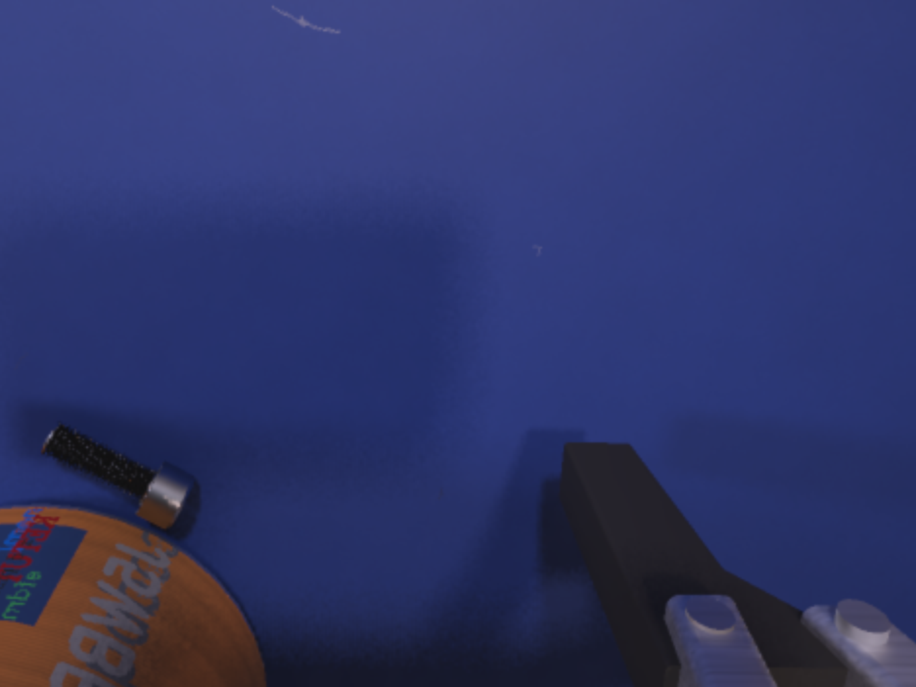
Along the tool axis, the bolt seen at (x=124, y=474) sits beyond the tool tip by 0.8 centimetres.
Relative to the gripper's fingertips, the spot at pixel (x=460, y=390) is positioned 3.4 centimetres right, 0.4 centimetres up and 1.6 centimetres forward.
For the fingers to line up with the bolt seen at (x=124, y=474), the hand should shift 2.0 centimetres left.
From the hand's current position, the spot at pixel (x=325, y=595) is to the right.
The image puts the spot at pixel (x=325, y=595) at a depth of 13.8 centimetres.
